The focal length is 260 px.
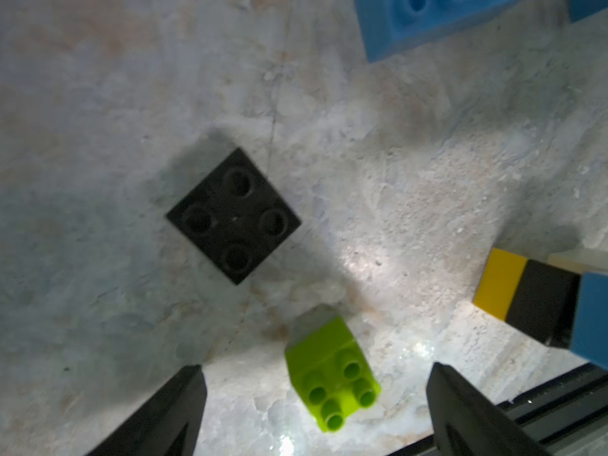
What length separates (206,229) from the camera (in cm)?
8.3

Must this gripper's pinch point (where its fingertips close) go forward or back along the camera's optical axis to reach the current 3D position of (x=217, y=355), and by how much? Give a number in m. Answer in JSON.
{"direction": "forward", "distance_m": 0.019}

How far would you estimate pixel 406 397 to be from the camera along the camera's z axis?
0.141m

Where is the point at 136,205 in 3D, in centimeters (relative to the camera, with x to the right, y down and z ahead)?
(-6.1, -0.8, 9.7)

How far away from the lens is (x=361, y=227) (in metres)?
0.116

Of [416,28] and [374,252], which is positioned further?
[374,252]

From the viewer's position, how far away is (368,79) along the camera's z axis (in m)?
0.105

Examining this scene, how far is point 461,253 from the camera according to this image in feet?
0.428

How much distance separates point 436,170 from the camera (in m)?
0.119

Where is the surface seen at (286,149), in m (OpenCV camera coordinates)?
(-0.007, -0.029, 0.104)

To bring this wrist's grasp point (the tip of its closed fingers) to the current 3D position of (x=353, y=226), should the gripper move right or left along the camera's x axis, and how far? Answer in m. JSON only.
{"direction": "right", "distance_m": 0.018}

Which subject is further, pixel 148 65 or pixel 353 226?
pixel 353 226

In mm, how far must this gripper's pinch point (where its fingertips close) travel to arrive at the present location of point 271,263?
45

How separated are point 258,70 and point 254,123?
0.018 metres

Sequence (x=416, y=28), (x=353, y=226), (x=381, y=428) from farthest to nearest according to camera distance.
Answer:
(x=381, y=428)
(x=353, y=226)
(x=416, y=28)

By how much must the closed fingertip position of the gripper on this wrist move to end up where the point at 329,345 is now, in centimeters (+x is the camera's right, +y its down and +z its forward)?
(0.7, -0.5, 1.4)

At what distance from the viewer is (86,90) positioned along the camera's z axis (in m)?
0.088

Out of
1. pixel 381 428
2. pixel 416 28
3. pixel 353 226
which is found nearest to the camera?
pixel 416 28

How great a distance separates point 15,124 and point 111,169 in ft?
0.091

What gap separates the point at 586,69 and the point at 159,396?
0.231m

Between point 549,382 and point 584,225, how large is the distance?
105mm

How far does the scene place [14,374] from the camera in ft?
0.323

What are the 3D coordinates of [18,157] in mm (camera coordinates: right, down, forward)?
(-92, -22, 87)

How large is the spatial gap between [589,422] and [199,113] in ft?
1.062

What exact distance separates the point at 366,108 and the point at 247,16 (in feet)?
0.177

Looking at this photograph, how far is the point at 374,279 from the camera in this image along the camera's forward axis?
4.83 inches
